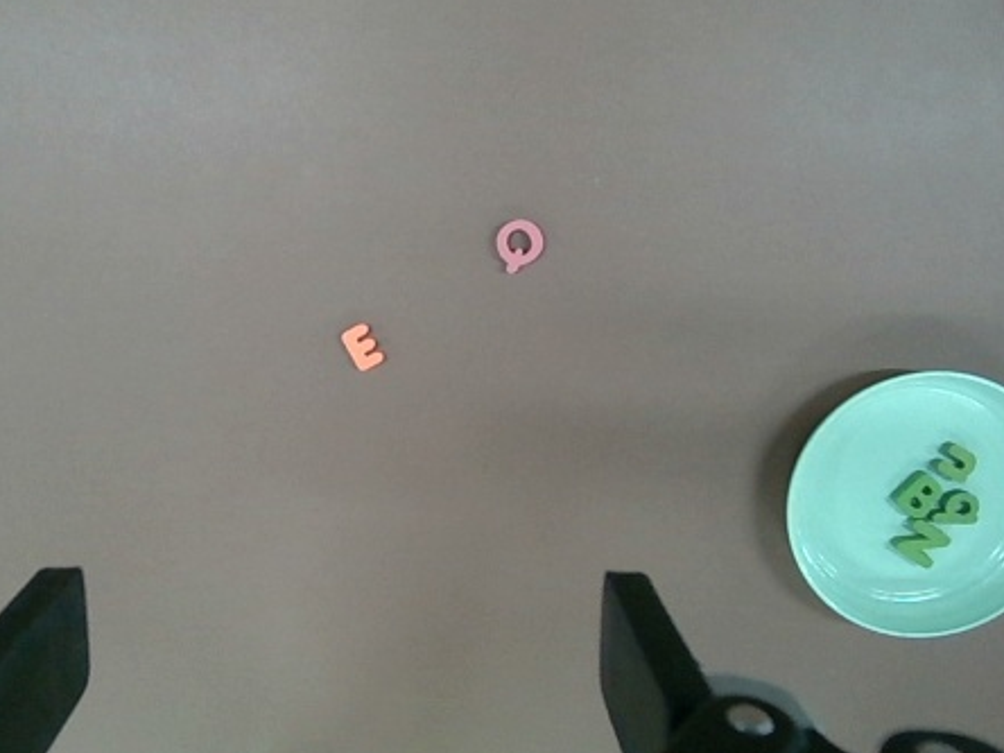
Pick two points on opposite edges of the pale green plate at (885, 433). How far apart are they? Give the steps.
Physical span ~ 19.7 cm
Edge pixels: (928, 371), (928, 636)
Span in the image = 636 - 371 = 265 px
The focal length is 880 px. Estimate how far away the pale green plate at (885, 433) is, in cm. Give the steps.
Depth = focal length * physical span / span in the image = 880 * 19.7 / 265 = 65.4 cm
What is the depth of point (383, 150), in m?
0.629
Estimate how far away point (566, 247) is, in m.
0.633
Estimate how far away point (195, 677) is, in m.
0.688
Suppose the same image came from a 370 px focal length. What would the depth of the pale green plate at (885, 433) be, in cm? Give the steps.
Depth = focal length * physical span / span in the image = 370 * 19.7 / 265 = 27.5 cm
